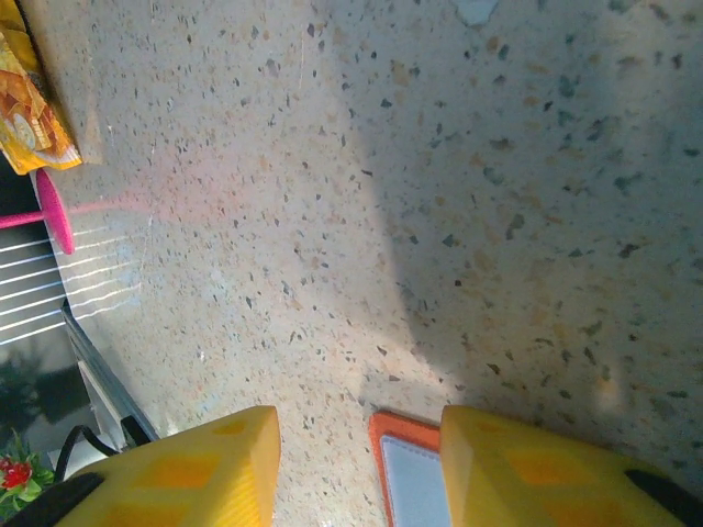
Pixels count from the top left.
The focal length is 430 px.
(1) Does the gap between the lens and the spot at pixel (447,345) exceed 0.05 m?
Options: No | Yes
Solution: Yes
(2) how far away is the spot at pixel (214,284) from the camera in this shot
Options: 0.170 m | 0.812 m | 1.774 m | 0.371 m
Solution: 0.170 m
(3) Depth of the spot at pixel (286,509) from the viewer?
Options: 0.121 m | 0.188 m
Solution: 0.188 m
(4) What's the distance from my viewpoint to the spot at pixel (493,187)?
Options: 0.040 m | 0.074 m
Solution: 0.074 m
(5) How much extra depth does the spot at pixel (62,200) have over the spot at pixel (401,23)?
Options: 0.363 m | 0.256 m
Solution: 0.256 m
